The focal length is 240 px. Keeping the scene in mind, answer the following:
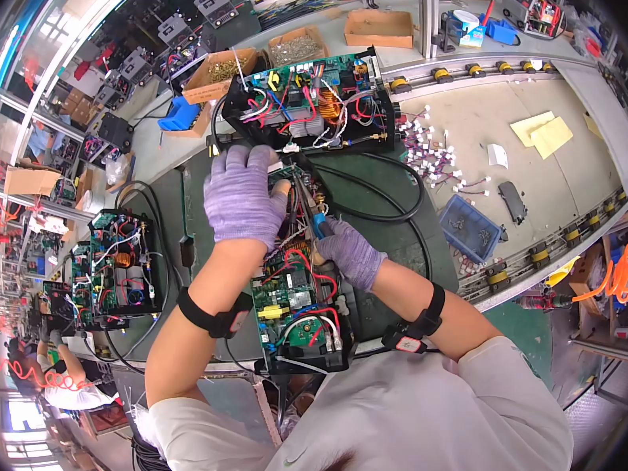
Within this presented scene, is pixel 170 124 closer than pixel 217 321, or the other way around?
pixel 217 321

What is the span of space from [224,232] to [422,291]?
0.259m

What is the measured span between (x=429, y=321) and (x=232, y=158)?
1.045 feet

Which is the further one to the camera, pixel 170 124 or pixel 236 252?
pixel 170 124

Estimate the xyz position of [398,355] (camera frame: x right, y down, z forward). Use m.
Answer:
(0.147, 0.205, 0.366)

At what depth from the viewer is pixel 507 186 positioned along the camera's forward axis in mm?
490

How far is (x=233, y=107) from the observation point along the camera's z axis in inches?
15.81

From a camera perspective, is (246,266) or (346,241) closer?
(246,266)

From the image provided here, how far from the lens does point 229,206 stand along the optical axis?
24.5 cm

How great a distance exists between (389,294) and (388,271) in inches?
1.33

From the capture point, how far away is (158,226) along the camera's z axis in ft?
2.114

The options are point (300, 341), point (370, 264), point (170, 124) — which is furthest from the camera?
point (170, 124)

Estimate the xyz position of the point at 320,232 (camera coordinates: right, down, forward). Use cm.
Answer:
(0.8, -0.4, 32.6)

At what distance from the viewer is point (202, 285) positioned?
0.250 m

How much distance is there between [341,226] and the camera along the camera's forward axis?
0.329 meters

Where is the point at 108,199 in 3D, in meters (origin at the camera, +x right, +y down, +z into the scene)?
(-0.995, -0.179, 0.865)

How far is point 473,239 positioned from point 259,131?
540mm

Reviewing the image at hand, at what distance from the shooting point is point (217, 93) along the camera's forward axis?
55.3 centimetres

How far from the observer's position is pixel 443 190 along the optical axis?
0.536 m

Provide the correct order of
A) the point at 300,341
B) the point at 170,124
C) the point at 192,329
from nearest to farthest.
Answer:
the point at 192,329 < the point at 300,341 < the point at 170,124

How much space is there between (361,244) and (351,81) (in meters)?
0.322

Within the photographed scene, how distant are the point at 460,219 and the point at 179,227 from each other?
0.746m

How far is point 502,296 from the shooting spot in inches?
15.01
